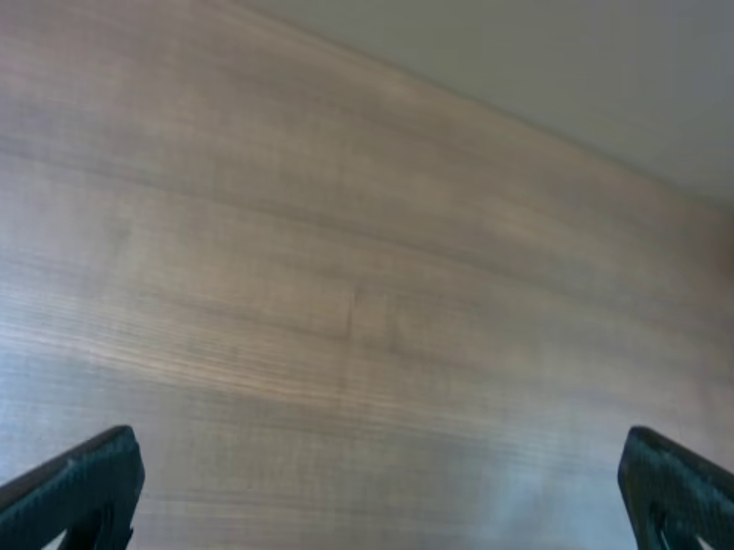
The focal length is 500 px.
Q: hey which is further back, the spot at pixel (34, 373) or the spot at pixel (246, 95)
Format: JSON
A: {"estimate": "spot at pixel (246, 95)"}
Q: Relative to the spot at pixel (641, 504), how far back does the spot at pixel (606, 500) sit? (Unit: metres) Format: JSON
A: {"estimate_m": 0.286}
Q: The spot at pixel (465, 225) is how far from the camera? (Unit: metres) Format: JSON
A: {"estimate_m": 0.464}
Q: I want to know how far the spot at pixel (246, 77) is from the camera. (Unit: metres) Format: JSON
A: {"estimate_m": 0.454}
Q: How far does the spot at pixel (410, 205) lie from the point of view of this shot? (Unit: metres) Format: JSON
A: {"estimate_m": 0.451}
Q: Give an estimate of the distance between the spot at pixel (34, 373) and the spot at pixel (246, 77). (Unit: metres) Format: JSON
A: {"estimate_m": 0.303}
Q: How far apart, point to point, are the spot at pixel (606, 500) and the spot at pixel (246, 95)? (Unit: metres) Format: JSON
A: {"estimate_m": 0.447}
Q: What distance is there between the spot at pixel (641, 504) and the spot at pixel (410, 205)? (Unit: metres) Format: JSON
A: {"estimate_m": 0.379}
